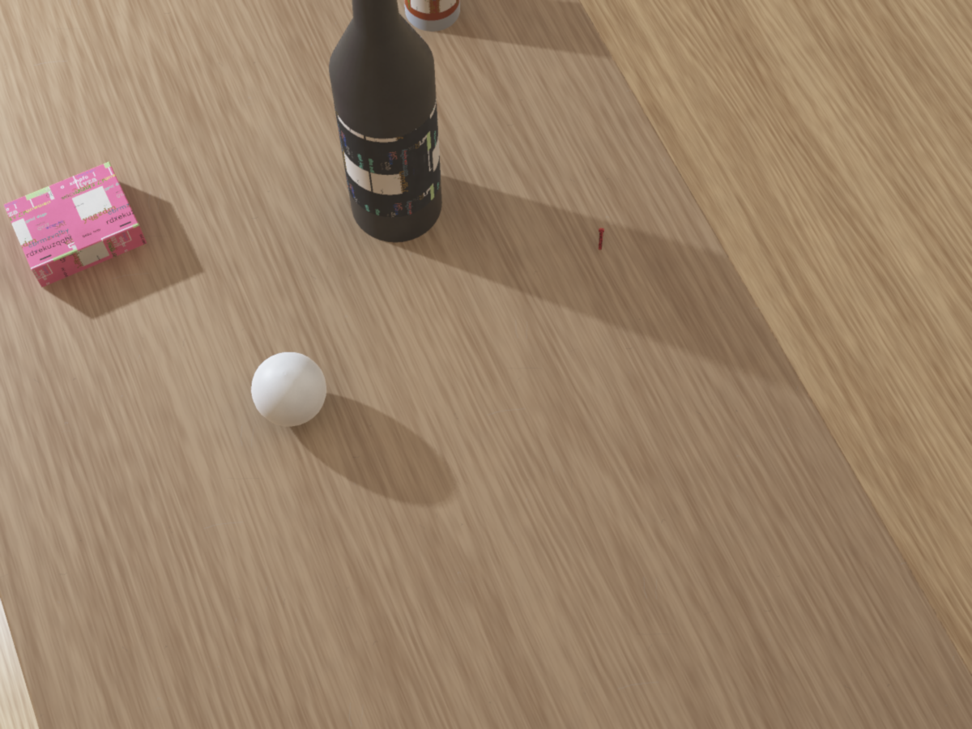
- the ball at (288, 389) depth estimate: 1063 mm
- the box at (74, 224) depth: 1152 mm
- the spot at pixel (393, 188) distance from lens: 1104 mm
